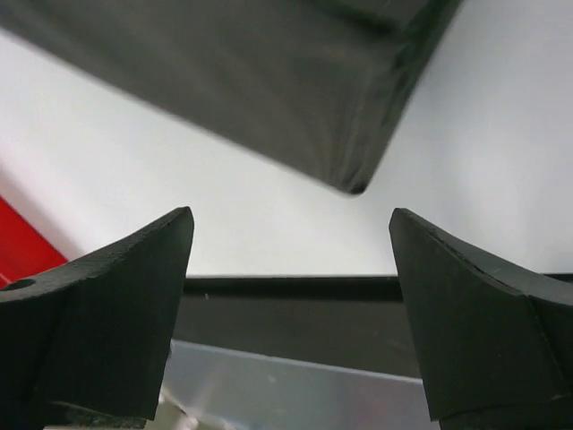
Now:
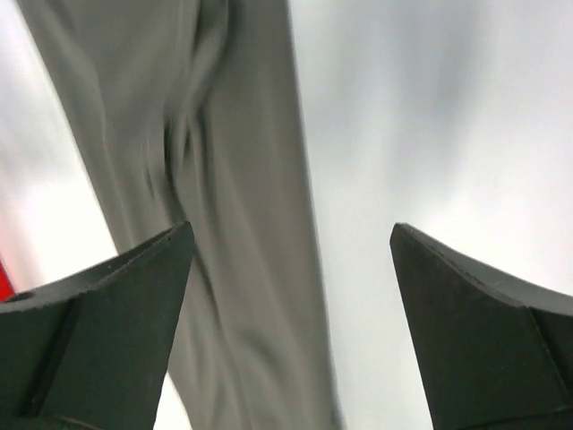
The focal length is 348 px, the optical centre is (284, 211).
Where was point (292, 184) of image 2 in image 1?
out of view
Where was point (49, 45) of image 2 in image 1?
out of view
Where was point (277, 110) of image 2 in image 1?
out of view
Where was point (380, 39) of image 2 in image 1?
out of view
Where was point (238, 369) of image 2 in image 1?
[120, 71]
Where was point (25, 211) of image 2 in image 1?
out of view
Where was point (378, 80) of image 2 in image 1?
out of view
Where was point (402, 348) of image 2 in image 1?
out of view
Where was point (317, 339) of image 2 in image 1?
out of view
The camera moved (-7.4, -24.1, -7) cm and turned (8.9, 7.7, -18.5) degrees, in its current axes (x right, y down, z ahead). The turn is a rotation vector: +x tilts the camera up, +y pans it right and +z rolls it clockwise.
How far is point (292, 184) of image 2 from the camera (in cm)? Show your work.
Match in image 1: out of view, so can't triangulate
Estimated depth ~ 24.1 cm
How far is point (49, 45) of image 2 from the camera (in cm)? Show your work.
Match in image 1: out of view, so can't triangulate
Estimated depth ~ 29.6 cm
